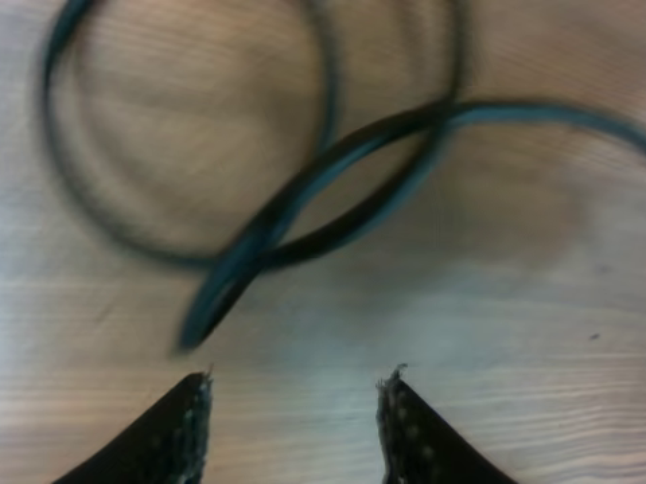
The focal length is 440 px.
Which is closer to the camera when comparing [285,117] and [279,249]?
[285,117]

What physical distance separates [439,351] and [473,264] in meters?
0.053

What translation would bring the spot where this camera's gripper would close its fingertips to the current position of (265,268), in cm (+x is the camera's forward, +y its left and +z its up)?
(8.5, 1.8, 2.3)

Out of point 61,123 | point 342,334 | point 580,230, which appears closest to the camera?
point 61,123

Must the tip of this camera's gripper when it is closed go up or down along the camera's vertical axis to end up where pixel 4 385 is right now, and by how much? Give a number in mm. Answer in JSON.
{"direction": "down", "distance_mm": 20}

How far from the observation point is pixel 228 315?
182mm

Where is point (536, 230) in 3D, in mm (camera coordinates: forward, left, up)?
(234, -112, 6)

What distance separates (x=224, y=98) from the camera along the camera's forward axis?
148 millimetres

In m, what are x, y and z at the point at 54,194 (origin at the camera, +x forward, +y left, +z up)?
(0.138, 0.088, 0.016)

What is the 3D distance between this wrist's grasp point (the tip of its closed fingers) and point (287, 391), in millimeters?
124

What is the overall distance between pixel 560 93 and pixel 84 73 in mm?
197

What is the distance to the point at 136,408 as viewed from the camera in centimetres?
18.2

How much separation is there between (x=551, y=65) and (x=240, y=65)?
139 millimetres

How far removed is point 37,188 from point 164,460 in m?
0.111

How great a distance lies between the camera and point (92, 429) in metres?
0.178

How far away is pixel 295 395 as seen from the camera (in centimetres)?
21.5

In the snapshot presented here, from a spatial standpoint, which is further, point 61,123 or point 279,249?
point 279,249

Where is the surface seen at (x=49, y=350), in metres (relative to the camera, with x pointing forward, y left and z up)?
(0.158, 0.103, -0.041)

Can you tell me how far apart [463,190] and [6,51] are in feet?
0.590

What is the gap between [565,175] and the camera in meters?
0.227

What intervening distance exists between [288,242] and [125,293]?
0.066m

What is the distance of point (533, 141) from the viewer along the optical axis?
21.0cm

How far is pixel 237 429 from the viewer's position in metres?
0.209

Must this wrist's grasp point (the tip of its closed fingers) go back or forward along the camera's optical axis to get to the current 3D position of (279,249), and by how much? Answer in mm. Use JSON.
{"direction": "forward", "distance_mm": 84}

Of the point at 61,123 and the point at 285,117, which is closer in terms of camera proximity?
the point at 61,123

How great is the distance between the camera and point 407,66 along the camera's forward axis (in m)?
0.170

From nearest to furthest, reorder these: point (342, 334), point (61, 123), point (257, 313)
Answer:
point (61, 123)
point (257, 313)
point (342, 334)
